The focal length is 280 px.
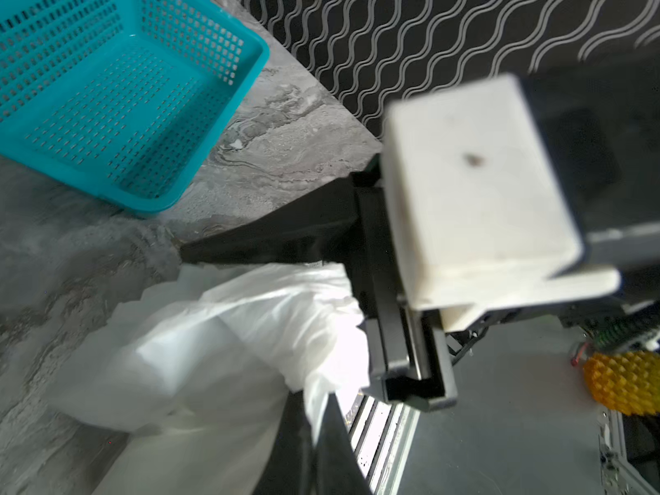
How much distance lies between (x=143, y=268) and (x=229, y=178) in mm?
178

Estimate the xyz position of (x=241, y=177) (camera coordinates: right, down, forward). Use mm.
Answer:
(-147, -110, 448)

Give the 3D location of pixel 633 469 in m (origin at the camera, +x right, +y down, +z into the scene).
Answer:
(0.598, 0.409, 0.599)

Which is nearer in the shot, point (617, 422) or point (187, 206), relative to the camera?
point (187, 206)

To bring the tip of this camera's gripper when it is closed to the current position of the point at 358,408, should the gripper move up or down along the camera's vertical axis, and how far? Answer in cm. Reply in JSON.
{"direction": "down", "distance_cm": 16.7}

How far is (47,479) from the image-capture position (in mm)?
246

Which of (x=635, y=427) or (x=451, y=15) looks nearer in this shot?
(x=451, y=15)

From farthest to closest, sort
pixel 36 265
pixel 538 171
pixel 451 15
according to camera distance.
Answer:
1. pixel 451 15
2. pixel 36 265
3. pixel 538 171

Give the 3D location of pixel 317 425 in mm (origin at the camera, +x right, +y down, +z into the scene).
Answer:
(-3, 42, 71)

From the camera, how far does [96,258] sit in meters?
0.317

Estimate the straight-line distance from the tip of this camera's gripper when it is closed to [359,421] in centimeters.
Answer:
35.6

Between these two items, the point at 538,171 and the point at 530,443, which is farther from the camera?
the point at 530,443

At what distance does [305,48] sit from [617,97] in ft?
2.437

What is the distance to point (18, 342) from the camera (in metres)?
0.264

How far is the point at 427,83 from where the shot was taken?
564 millimetres

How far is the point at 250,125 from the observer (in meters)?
0.493

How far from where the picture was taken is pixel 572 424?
0.603 metres

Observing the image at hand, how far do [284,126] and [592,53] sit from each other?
1.654 feet

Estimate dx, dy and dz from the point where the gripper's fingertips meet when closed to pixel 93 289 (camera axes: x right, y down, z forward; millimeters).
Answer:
(-267, -1, 209)

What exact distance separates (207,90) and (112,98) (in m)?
0.146

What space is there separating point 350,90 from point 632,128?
2.273 ft

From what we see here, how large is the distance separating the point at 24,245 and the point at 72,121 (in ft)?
0.566

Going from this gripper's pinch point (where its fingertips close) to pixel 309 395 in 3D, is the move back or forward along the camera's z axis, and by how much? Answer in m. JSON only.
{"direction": "back", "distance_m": 0.017}

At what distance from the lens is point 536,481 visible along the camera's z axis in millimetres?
507

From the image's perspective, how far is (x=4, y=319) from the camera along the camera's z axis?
26.4 cm

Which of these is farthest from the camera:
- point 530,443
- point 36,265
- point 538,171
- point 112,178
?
point 530,443

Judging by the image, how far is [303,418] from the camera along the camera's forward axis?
7.3 centimetres
